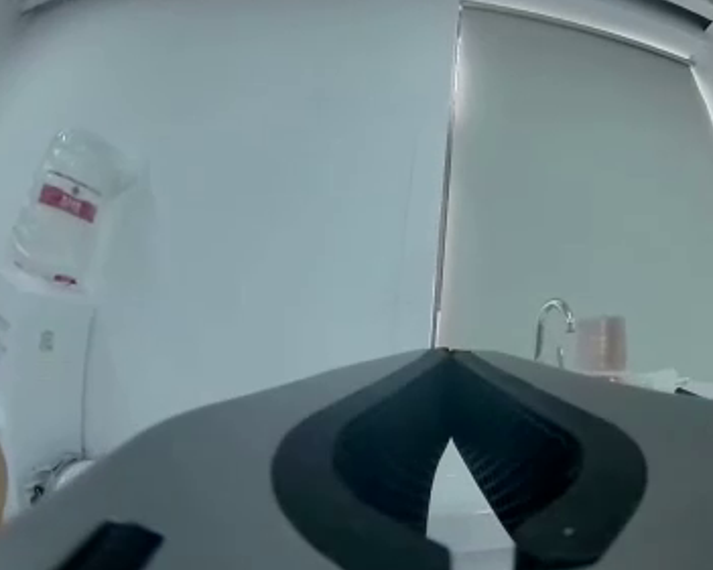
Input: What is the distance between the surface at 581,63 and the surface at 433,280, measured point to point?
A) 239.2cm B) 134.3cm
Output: B) 134.3cm
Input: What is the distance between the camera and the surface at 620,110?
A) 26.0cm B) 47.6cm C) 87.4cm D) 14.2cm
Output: C) 87.4cm
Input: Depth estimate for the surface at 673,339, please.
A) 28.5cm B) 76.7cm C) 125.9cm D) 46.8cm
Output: B) 76.7cm
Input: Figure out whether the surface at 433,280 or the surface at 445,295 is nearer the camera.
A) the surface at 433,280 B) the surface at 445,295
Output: A) the surface at 433,280
